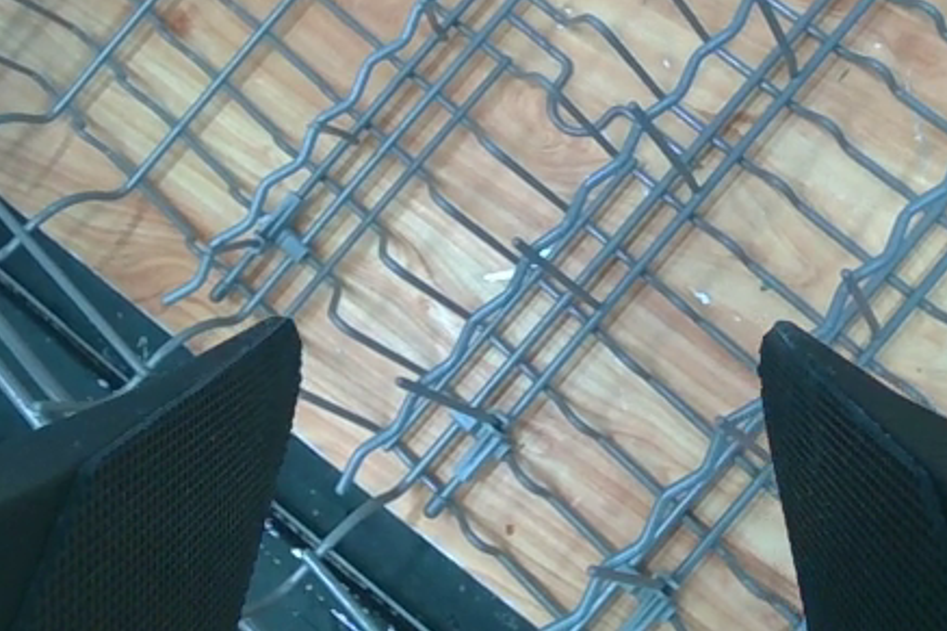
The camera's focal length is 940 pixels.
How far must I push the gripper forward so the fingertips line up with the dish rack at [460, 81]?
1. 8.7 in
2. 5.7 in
1
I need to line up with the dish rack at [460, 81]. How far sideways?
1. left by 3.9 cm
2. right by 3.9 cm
1
